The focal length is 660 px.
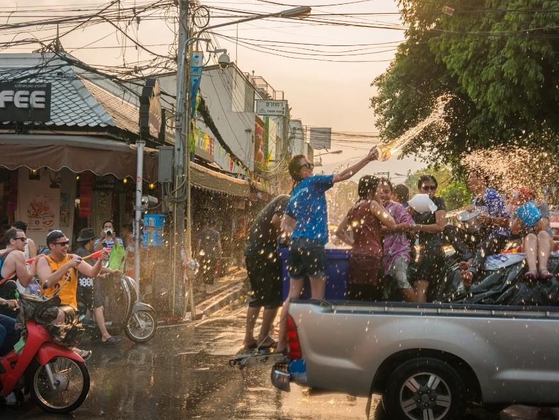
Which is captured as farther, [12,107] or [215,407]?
[12,107]

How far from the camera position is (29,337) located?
597 centimetres

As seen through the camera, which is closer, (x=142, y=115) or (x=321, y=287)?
(x=321, y=287)

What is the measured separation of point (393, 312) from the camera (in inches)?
203

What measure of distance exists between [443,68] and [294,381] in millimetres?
16085

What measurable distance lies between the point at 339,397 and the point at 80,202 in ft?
30.9

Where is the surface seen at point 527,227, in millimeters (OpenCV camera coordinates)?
(2421, 167, 6466)

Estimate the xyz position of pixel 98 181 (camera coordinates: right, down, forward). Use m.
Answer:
(-4.18, -0.67, 15.12)

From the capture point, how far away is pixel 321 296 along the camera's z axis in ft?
20.0

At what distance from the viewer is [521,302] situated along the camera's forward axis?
572 cm

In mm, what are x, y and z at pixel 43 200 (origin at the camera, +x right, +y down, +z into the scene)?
(-5272, -205, 14604)

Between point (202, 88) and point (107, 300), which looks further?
point (202, 88)

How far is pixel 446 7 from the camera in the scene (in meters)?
14.4

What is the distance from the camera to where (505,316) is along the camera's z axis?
16.6 ft

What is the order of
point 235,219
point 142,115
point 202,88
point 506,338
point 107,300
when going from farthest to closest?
point 202,88, point 235,219, point 142,115, point 107,300, point 506,338

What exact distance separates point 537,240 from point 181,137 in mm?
8307

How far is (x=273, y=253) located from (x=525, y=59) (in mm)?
11022

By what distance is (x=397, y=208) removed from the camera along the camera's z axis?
6.83m

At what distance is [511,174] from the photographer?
19.8 meters

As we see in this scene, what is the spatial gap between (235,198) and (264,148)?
18.0 meters

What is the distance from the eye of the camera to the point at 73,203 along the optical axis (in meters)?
14.8

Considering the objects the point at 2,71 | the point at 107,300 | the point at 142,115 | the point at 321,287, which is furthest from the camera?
the point at 2,71

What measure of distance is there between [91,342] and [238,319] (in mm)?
3362
